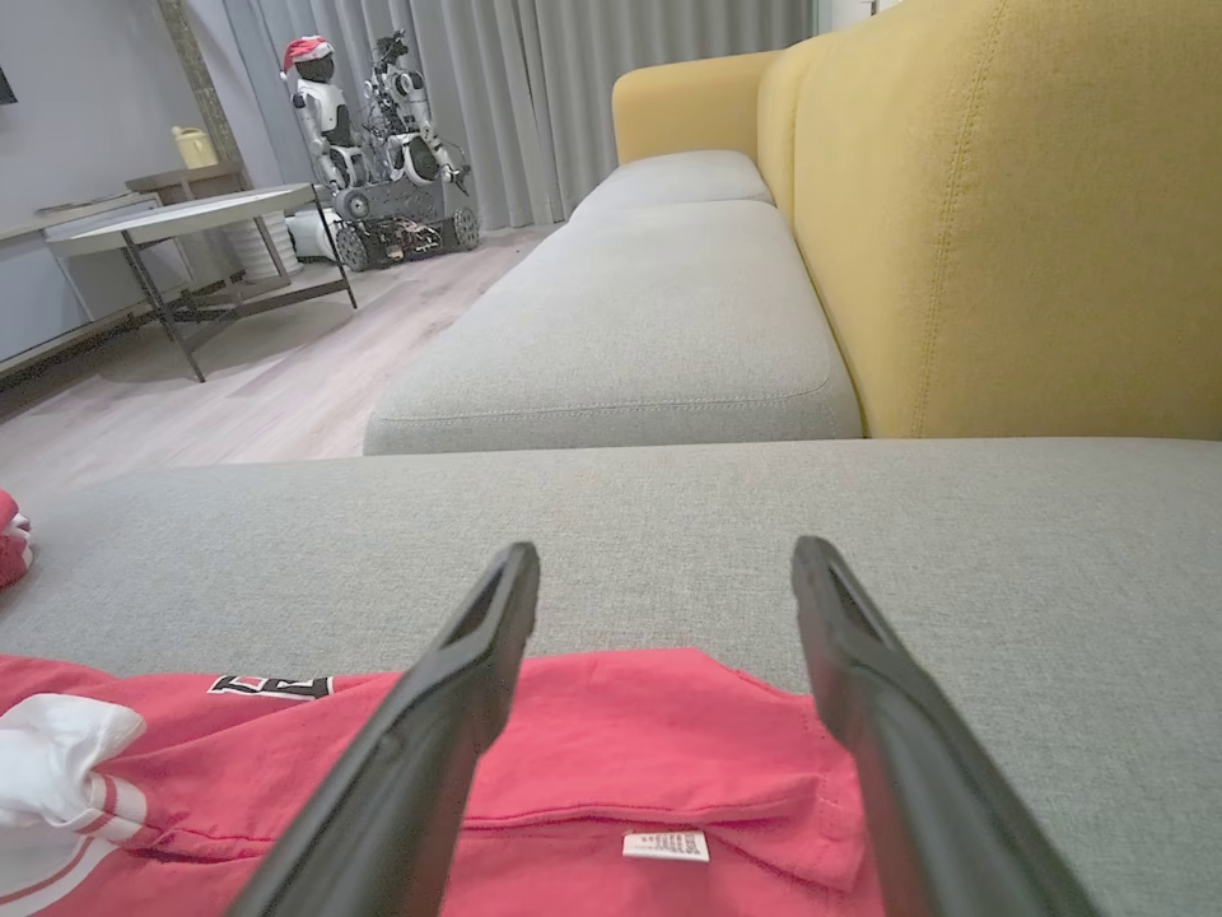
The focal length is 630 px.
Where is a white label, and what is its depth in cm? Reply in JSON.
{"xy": [681, 845], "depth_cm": 20.8}
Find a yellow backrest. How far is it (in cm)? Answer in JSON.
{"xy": [1066, 150], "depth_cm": 44.2}
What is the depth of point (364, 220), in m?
3.080
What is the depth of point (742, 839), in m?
0.208
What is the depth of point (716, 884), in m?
0.203
